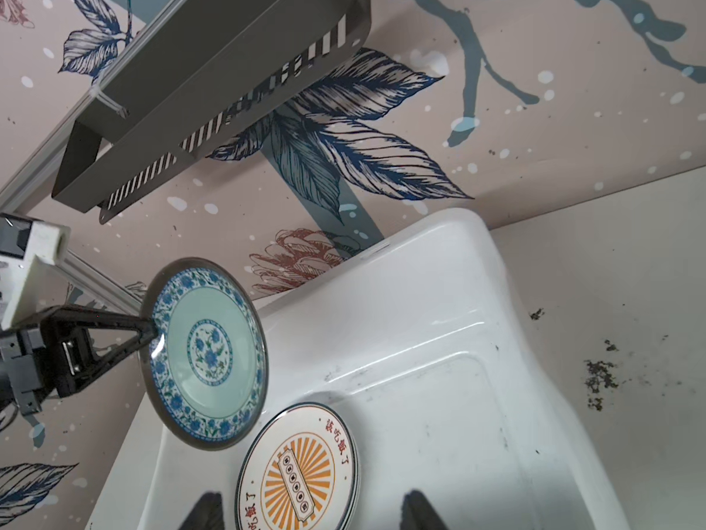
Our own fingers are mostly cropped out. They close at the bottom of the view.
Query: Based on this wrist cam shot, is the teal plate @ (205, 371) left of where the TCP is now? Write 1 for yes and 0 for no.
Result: 1
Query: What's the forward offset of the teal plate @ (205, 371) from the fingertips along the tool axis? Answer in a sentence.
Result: To be level with the teal plate @ (205, 371), the gripper must still advance 21.9 cm.
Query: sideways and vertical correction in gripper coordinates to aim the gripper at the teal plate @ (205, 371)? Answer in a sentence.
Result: To line the gripper up with the teal plate @ (205, 371) in its own frame, it should move 9.0 cm left and 13.4 cm down.
